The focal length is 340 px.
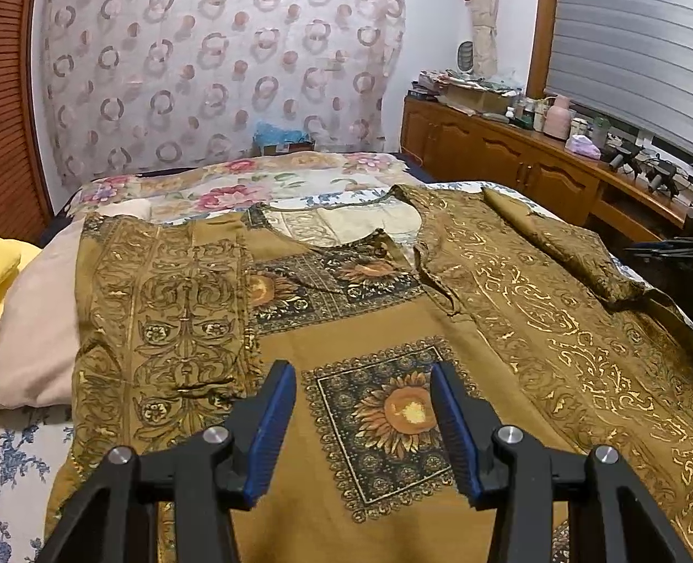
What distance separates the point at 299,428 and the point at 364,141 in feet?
7.238

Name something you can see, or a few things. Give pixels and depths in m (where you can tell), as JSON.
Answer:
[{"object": "wooden dresser", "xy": [521, 159], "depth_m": 1.320}, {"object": "beige pillow", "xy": [41, 323]}]

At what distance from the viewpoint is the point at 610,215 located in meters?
0.956

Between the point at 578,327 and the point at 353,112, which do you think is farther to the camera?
the point at 353,112

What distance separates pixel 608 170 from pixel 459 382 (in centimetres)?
143.7

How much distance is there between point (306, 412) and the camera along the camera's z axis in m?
0.172

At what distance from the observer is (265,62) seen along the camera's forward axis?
1.635m

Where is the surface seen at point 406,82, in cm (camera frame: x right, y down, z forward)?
(39.4, -136.5, 200.9)

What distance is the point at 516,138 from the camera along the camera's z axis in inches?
51.77

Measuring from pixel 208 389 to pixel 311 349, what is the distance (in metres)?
0.069

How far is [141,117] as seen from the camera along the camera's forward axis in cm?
152.7

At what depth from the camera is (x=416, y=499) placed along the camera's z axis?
0.135 metres

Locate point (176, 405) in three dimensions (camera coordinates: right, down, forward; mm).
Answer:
(-96, 69, 163)

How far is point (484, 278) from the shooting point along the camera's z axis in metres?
0.278

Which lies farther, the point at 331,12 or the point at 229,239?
the point at 331,12

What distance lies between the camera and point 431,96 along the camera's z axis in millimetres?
1854

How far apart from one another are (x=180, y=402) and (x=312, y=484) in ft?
0.284

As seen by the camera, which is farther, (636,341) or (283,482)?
(636,341)
